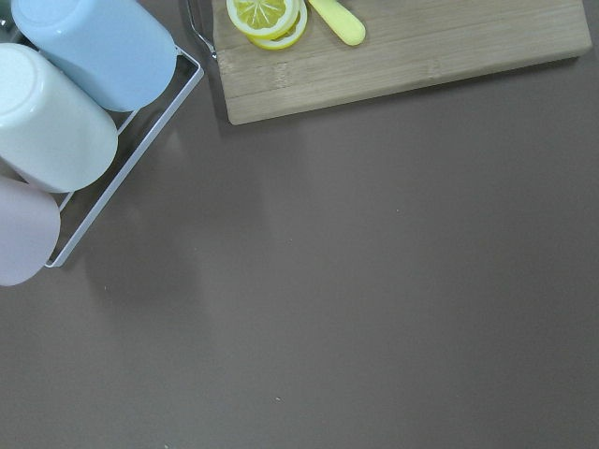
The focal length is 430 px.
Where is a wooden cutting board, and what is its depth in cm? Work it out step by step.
Position in the image: (423, 42)
Opposite edges: (218, 62), (543, 62)
Size in pixels = 543 − 218 = 325 px
Real size ≈ 29.3 cm
Depth = focal length × real size / size in pixels = 430 × 29.3 / 325 = 38.8 cm
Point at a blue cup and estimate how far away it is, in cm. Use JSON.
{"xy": [109, 44], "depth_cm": 26.8}
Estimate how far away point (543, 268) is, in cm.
38.9
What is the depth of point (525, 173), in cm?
39.4
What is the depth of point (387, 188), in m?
0.397
